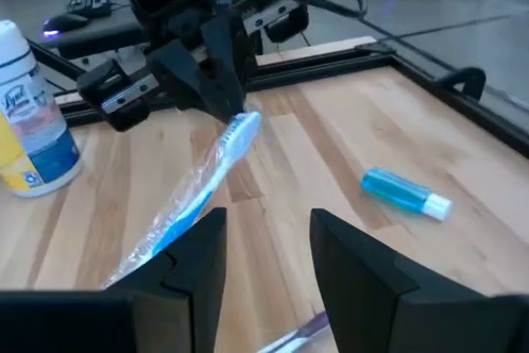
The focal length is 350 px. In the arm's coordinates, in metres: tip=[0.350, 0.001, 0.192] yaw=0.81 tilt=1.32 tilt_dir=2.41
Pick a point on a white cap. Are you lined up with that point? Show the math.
White cap: pixel (438, 204)
Going straight down, the gripper lands: below the picture
Error right in the picture ≈ 0.174 m
Error up in the picture ≈ 0.186 m
Picture right, in the arm's axes = (cos(yaw), sin(yaw)) = (cos(0.81), sin(0.81)) = (0.689, 0.724)
Picture up, in the arm's axes = (-sin(yaw), cos(yaw)) = (-0.724, 0.689)
Move = error right × picture right + error up × picture up = 0.174 × (0.689, 0.724) + 0.186 × (-0.724, 0.689) = (-0.015, 0.254) m
Target = tip + move = (0.350, 0.001) + (-0.015, 0.254) = (0.335, 0.255) m
Length of the move = √((-0.015)² + 0.254²) = 0.254 m
Lined up (within 0.02 m)? 0.254 ≥ 0.02, so no
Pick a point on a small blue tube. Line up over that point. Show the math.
Small blue tube: pixel (386, 184)
Going straight down, the gripper lands: below the picture
Error right in the picture ≈ 0.134 m
Error up in the picture ≈ 0.224 m
Picture right, in the arm's axes = (cos(yaw), sin(yaw)) = (cos(0.81), sin(0.81)) = (0.689, 0.724)
Picture up, in the arm's axes = (-sin(yaw), cos(yaw)) = (-0.724, 0.689)
Move = error right × picture right + error up × picture up = 0.134 × (0.689, 0.724) + 0.224 × (-0.724, 0.689) = (-0.070, 0.251) m
Target = tip + move = (0.350, 0.001) + (-0.070, 0.251) = (0.280, 0.252) m
Length of the move = √((-0.070)² + 0.251²) = 0.261 m
Lined up before moving (within 0.02 m)? 0.261 ≥ 0.02, so no
